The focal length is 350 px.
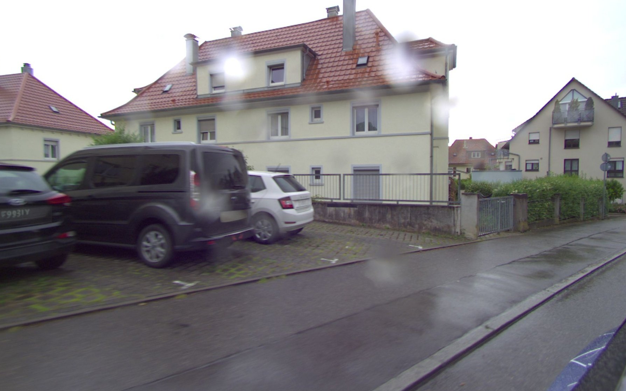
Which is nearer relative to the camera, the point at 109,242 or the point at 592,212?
the point at 109,242

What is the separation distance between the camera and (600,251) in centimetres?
855

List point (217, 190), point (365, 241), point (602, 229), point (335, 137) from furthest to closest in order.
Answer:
point (335, 137), point (602, 229), point (365, 241), point (217, 190)

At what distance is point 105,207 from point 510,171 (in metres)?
35.8

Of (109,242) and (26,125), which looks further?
(26,125)

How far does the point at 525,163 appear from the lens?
37.1m

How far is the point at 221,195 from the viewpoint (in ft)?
17.1

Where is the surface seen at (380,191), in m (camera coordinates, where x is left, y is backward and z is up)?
(-2.89, -14.91, 0.17)

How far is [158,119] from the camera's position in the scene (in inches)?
758

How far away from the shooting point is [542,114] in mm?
35972

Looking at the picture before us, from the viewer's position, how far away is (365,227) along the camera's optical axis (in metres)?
9.97

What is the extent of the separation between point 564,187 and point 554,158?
26.4m

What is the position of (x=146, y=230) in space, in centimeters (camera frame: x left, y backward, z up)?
(246, -506, -50)

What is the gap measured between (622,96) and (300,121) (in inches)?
1466

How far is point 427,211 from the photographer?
9908 mm

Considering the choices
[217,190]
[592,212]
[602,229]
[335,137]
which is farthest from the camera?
[592,212]

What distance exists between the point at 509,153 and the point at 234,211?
4342cm

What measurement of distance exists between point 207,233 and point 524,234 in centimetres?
1027

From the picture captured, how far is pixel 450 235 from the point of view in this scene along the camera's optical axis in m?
9.59

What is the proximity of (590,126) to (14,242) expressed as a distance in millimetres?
42822

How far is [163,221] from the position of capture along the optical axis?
16.4 feet

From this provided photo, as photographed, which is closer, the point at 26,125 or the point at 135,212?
the point at 135,212

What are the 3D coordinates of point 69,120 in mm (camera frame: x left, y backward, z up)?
(19269, -26841, 5738)
